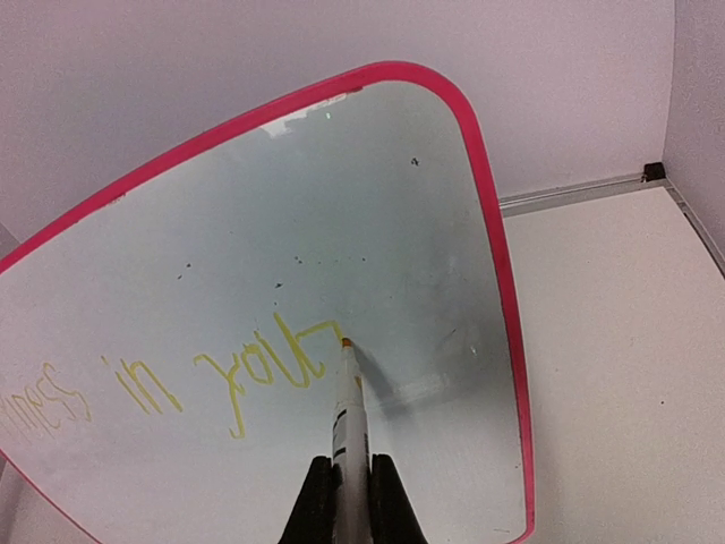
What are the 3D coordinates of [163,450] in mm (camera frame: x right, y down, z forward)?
(-106, 99, 185)

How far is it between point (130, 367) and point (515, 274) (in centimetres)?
36.5

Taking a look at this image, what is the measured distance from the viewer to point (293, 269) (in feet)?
0.434

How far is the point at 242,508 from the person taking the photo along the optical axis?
0.201 meters

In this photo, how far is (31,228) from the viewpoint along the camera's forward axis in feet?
1.960

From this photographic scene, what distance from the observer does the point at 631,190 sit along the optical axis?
40.6cm

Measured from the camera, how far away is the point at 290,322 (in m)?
0.141

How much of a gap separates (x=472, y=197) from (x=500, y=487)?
158 millimetres

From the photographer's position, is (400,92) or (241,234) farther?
(241,234)

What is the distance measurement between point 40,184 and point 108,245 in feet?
1.983

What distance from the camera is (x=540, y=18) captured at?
1.034ft

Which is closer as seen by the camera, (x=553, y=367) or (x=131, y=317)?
(x=131, y=317)

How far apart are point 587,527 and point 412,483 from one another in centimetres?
17.2

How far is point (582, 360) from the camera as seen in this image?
11.98 inches

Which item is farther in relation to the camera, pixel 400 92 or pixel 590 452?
pixel 590 452

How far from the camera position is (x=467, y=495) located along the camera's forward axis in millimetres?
182

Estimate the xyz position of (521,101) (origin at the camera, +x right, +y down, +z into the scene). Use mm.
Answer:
(191, -197, 390)

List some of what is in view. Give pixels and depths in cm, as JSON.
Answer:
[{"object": "marker", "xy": [348, 408], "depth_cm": 11.1}]
